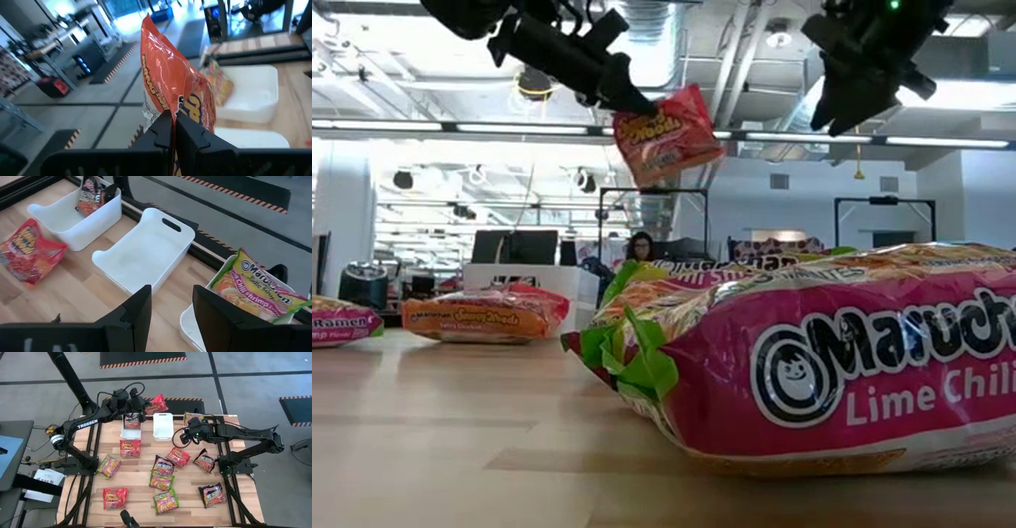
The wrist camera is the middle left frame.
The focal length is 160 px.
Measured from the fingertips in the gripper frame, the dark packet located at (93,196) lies 0.177 m to the left, 0.079 m up and 0.338 m forward.
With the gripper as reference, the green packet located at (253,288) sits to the right.
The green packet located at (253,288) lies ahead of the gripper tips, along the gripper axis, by 0.156 m.
